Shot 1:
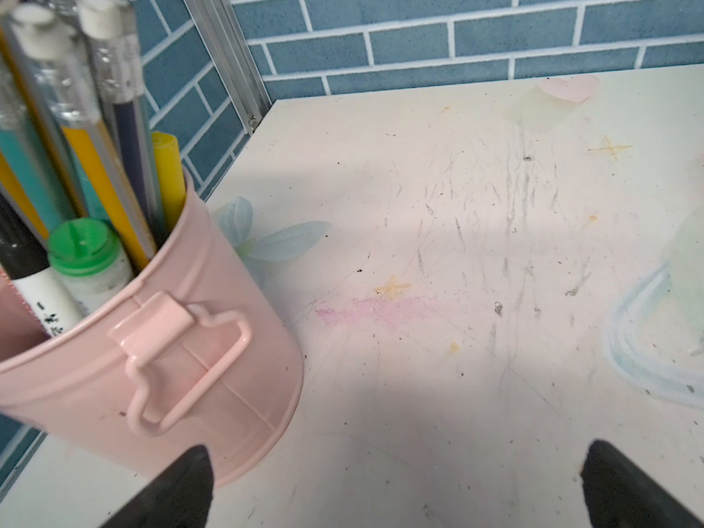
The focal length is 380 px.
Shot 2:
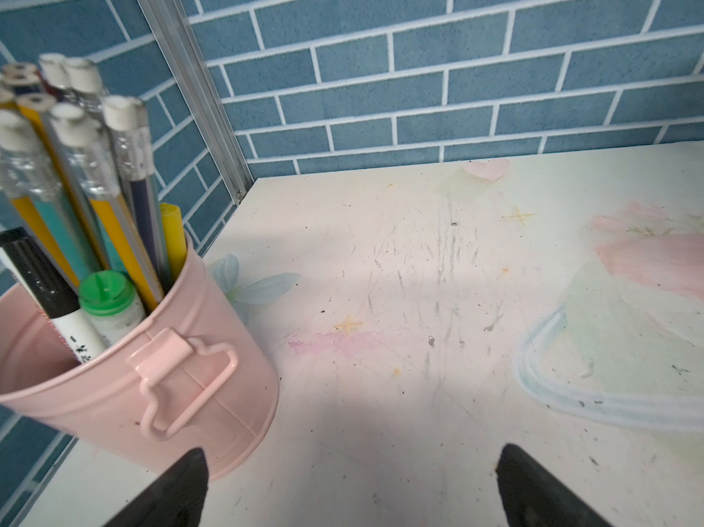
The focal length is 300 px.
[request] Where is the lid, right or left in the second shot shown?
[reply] Left
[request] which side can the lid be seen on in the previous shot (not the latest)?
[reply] Left
